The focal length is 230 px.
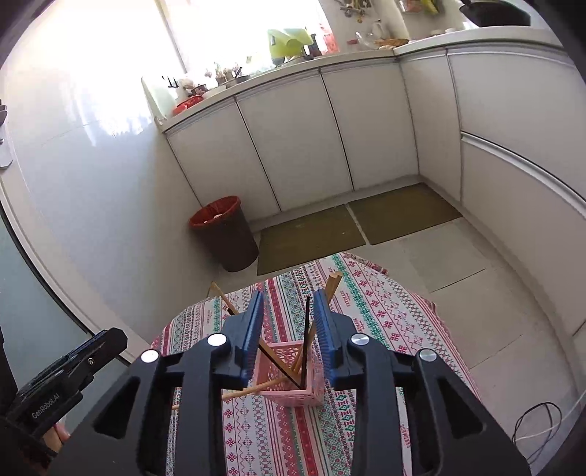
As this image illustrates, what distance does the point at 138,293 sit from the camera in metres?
0.576

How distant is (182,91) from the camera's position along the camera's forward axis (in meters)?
1.158

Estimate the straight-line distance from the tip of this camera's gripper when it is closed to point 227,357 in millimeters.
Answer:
62

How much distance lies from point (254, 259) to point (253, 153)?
0.513m

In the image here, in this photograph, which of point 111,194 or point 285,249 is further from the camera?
point 285,249

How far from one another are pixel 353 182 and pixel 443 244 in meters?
0.562

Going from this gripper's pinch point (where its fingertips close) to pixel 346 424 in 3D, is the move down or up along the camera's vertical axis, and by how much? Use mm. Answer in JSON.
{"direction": "down", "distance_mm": 226}

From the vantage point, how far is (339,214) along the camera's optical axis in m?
1.164

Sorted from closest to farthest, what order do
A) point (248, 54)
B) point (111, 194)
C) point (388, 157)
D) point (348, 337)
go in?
point (348, 337) < point (111, 194) < point (388, 157) < point (248, 54)

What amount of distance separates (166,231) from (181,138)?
48.1cm

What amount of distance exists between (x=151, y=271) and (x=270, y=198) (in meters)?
0.695

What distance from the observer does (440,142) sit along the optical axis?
744 millimetres

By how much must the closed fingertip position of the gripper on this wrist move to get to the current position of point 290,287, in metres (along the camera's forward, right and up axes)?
(0.358, 0.003, -0.064)

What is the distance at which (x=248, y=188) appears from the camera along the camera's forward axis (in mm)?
1118

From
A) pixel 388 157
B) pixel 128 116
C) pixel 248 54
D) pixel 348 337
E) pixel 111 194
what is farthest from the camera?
pixel 248 54

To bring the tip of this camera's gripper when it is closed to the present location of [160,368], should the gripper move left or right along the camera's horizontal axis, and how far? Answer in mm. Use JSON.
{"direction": "left", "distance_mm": 46}

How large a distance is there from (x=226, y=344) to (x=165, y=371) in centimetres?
2.6

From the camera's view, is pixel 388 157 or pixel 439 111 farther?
pixel 388 157

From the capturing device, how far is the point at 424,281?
664mm

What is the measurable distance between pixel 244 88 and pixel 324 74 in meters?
0.363

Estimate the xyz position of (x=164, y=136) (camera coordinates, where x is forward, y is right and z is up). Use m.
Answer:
(0.913, -0.622, 0.526)

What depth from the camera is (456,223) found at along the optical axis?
796 mm

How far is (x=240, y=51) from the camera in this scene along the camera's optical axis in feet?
3.714

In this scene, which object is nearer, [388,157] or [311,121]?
[311,121]

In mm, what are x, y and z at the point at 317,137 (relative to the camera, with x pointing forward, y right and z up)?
(973, 133, 487)

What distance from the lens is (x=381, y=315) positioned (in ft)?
1.219

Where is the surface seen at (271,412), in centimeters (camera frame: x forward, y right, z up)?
(28.7, -2.7, -27.4)
